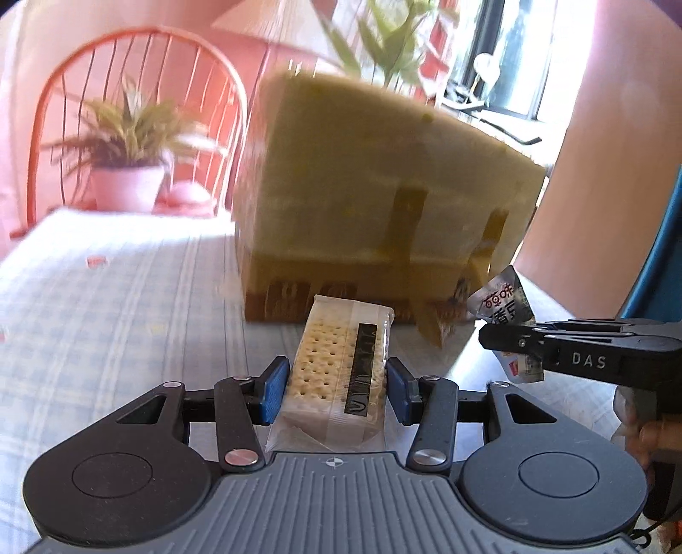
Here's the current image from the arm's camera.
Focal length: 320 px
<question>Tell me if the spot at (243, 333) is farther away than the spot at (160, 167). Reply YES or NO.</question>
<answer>NO</answer>
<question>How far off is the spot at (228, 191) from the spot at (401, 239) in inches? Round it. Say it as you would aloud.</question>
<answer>seventeen inches</answer>
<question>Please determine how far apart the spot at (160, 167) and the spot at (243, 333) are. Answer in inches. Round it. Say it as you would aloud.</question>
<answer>sixteen inches</answer>
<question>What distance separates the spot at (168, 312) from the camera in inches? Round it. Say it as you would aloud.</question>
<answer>ten inches</answer>
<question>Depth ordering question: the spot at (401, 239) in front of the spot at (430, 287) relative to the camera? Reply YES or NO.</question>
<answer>YES</answer>
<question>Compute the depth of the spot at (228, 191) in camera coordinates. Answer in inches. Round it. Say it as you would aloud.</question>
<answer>twenty-three inches</answer>
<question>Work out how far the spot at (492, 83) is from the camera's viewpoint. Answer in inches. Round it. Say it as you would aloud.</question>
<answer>fifty-eight inches</answer>
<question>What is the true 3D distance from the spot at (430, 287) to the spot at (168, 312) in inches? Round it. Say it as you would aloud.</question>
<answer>ten inches</answer>
